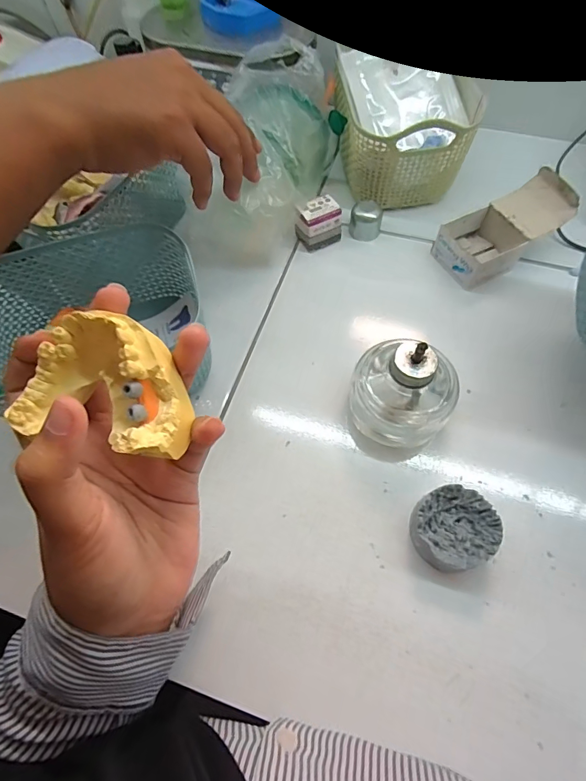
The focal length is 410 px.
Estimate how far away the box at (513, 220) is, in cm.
36.7
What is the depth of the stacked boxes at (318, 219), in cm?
39.0
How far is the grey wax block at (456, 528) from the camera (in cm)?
27.2
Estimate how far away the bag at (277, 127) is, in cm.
36.8
